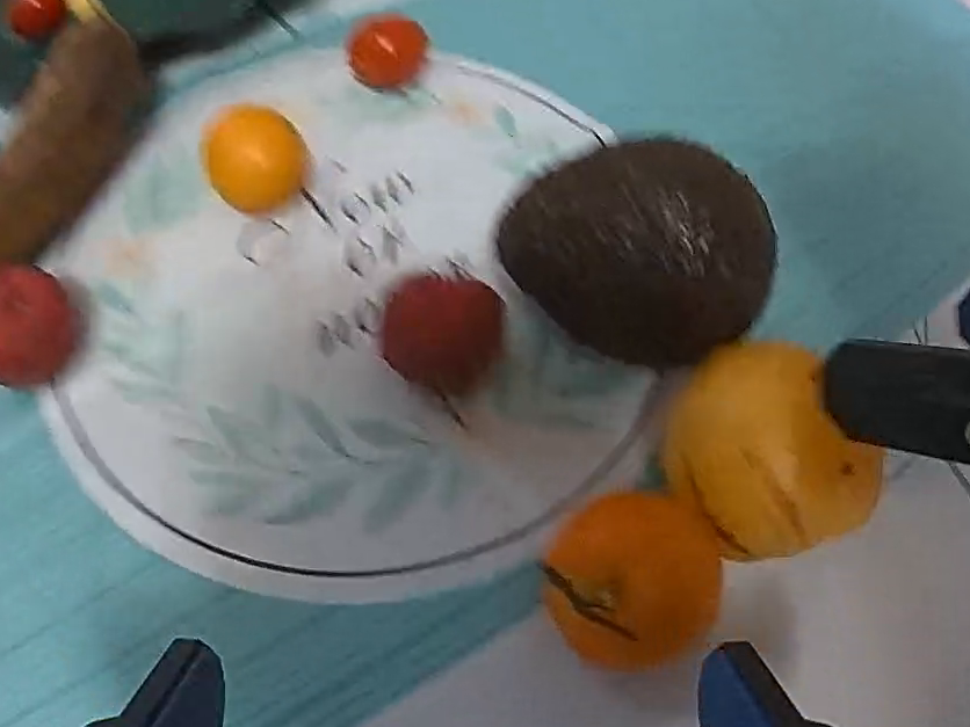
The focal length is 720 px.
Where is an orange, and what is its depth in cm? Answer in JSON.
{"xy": [631, 575], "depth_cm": 14.1}
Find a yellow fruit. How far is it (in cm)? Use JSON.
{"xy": [769, 453], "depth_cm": 13.9}
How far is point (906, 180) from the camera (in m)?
0.243
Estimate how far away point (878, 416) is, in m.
0.112
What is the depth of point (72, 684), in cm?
15.5
